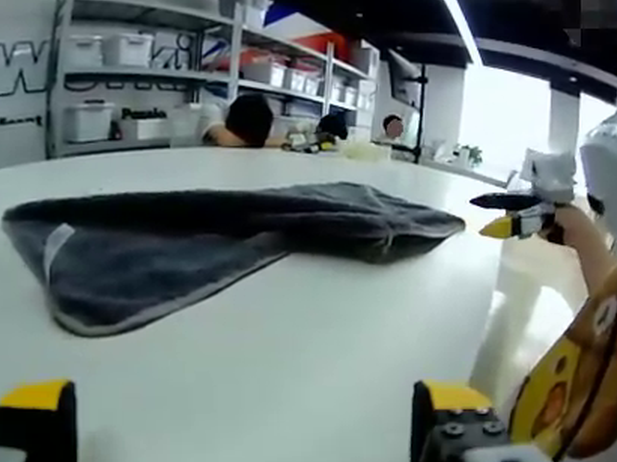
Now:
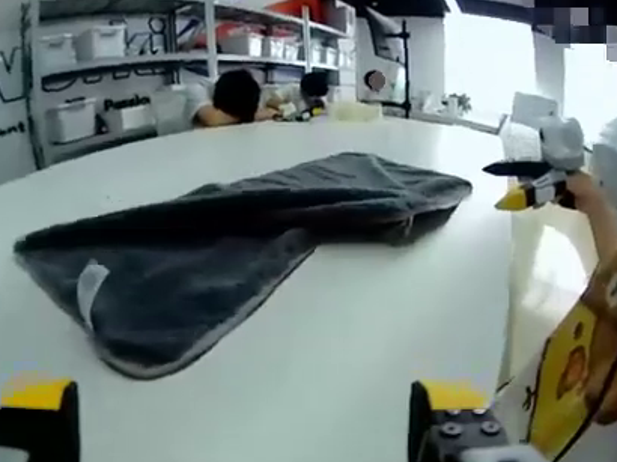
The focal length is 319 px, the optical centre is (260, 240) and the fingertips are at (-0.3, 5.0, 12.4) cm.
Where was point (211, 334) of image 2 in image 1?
[160, 307]
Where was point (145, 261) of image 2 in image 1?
[120, 241]
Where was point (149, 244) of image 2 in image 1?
[130, 229]
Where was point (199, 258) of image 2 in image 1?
[171, 245]
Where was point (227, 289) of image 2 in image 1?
[188, 273]
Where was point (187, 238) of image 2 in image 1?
[166, 228]
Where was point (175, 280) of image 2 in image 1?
[142, 259]
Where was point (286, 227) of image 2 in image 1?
[261, 230]
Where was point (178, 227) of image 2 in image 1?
[158, 217]
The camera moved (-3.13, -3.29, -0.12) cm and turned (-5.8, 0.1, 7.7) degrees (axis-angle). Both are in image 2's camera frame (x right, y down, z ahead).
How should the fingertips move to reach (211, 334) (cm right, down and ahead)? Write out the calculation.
Same point in image 1: (160, 307)
Lens distortion: small
Corrected for the turn = (160, 307) rotated by (5.8, -0.1, -7.7) degrees = (169, 287)
Shift in y = 287 - 334 = -47 px
Pixels from centre = 287 - 240 = 47 px
Depth = (focal length · move down - pixels from centre · move ahead) / shift = (319 · (-3.29) - 47 · (-0.12)) / (-47) = (-1049.51 - (-5.64)) / (-47) = -1043.87 / (-47) = 22.2 cm
Right of the camera ≈ -3.5 cm
Down from the camera ≈ 6.8 cm
Offset = (right, down, depth) - fingertips = (-3.5, 6.8, 22.2) - (-0.3, 5.0, 12.4) = (-3.2, 1.8, 9.8) cm
Between the fingers? no
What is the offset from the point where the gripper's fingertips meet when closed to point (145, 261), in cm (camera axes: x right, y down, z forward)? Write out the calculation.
Same point in image 1: (120, 241)
Lens distortion: small
Corrected for the turn = (120, 241) rotated by (5.8, -0.1, -7.7) degrees = (118, 228)
Shift in y = 228 - 261 = -33 px
Pixels from centre = 228 - 240 = -12 px
Depth = (focal length · move down - pixels from centre · move ahead) / shift = (319 · (-3.29) - (-12) · (-0.12)) / (-33) = (-1049.51 - 1.44) / (-33) = -1050.95 / (-33) = 31.8 cm
Right of the camera ≈ -12.0 cm
Down from the camera ≈ 2.1 cm
Offset = (right, down, depth) - fingertips = (-12.0, 2.1, 31.8) - (-0.3, 5.0, 12.4) = (-11.7, -2.9, 19.4) cm
Between the fingers? no
